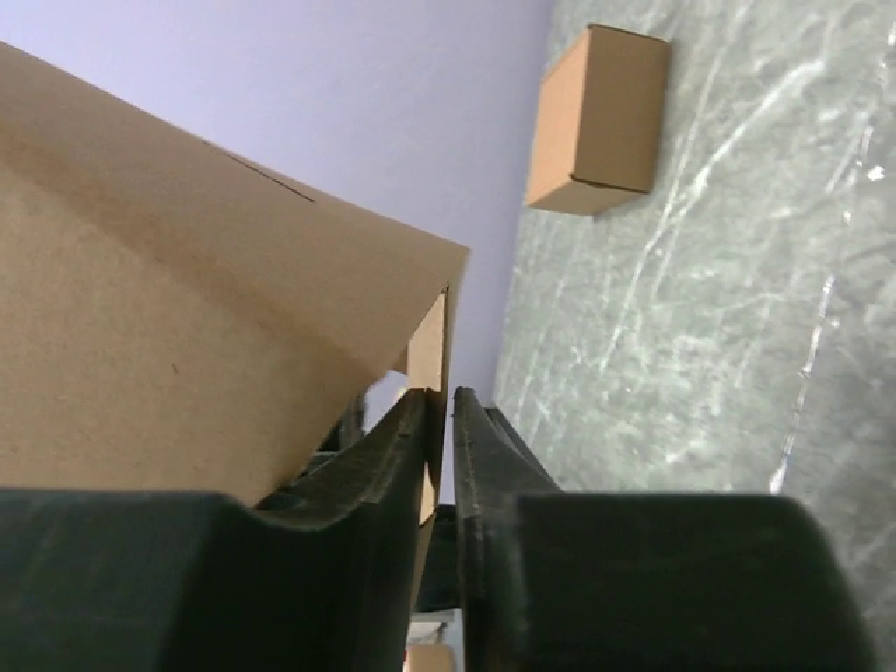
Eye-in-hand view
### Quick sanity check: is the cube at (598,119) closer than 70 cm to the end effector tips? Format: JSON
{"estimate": true}

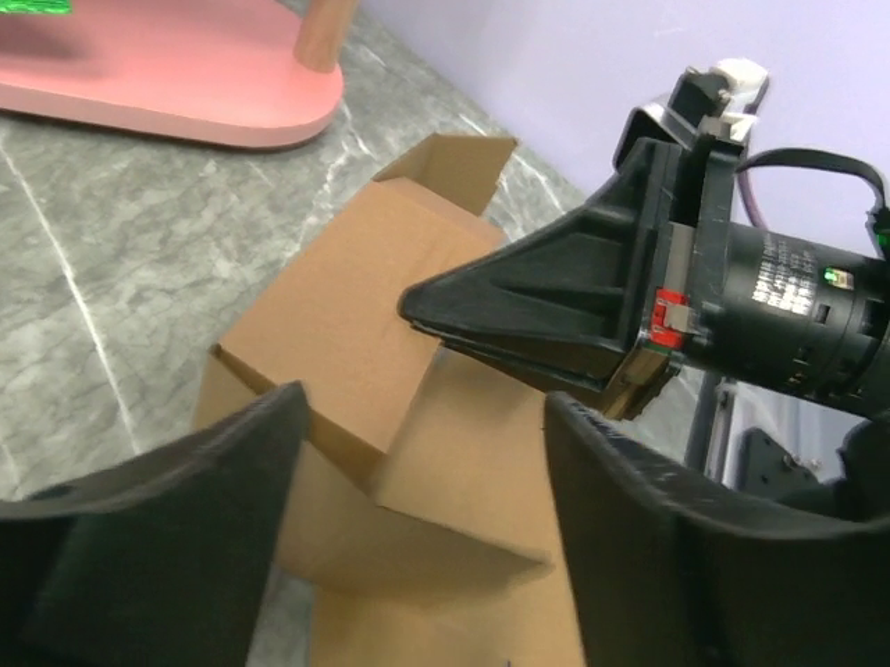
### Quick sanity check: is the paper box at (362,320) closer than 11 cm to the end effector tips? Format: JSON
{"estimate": true}

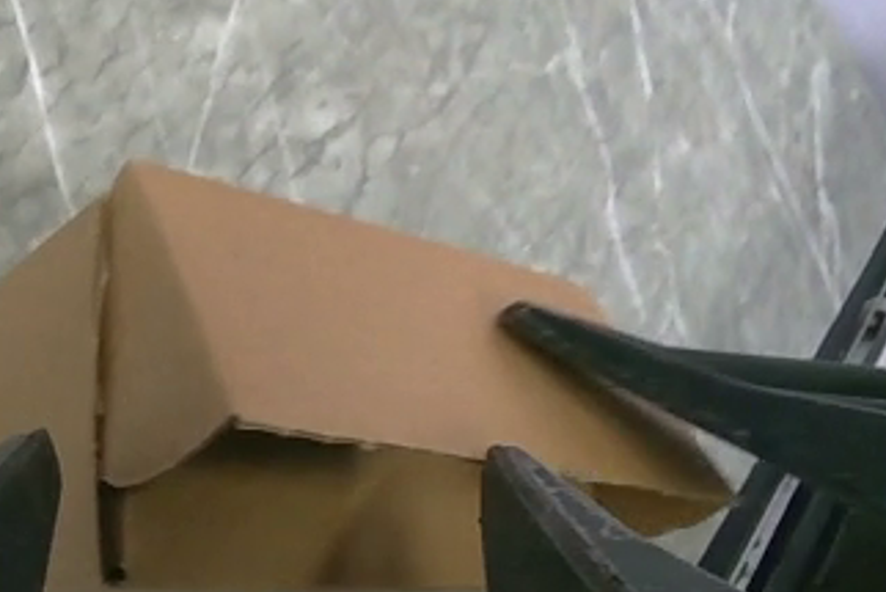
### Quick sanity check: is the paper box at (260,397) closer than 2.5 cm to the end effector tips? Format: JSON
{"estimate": true}

